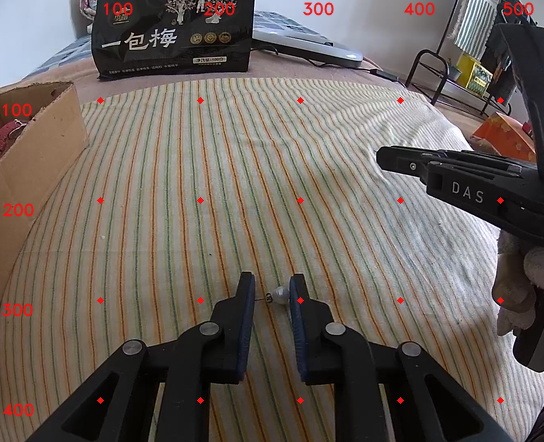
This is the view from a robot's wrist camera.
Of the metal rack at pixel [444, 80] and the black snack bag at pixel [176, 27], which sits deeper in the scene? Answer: metal rack
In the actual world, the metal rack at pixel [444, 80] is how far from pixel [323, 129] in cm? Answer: 171.7
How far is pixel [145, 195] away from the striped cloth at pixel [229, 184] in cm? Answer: 5.7
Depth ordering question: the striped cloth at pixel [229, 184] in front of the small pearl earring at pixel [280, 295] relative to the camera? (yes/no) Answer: No
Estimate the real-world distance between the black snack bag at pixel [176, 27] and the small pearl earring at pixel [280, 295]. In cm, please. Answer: 35.2
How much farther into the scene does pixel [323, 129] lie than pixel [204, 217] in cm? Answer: 8.2
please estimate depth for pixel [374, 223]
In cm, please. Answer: 16.9
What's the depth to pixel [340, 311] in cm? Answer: 12.7
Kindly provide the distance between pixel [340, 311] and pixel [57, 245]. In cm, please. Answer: 17.6
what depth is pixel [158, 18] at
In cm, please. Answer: 23.2
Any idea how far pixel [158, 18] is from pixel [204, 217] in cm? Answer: 30.8
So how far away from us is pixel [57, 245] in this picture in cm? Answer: 11.5
